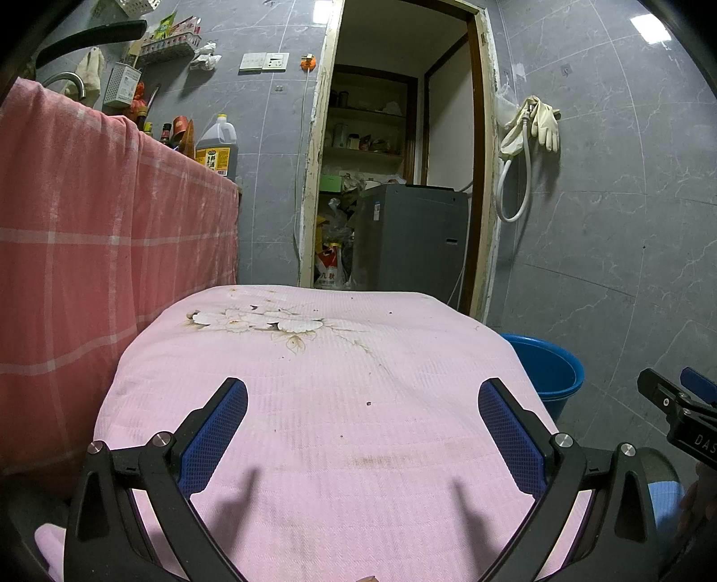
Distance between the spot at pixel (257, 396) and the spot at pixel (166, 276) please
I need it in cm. 31.1cm
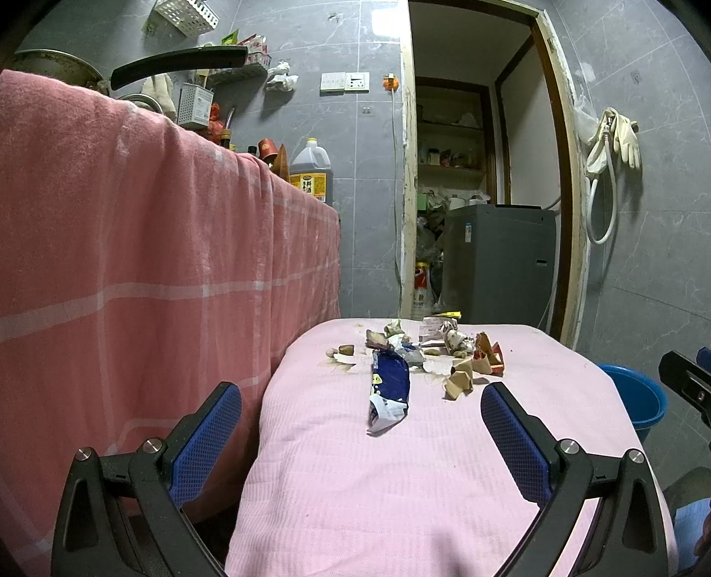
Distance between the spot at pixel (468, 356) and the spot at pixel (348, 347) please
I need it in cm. 16.9cm
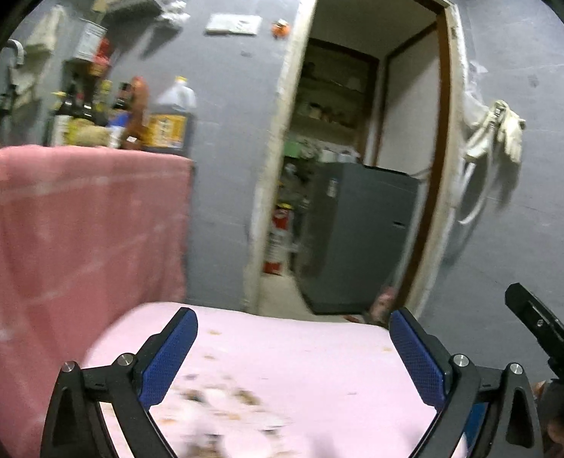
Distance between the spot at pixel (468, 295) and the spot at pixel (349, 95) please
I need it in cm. 188.9cm
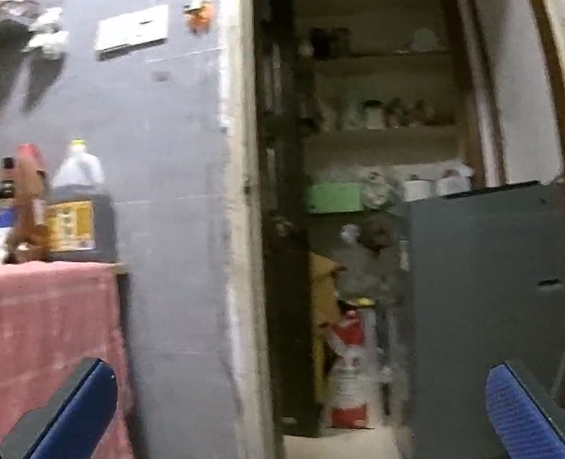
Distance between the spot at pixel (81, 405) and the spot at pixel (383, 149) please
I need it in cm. 209.4cm
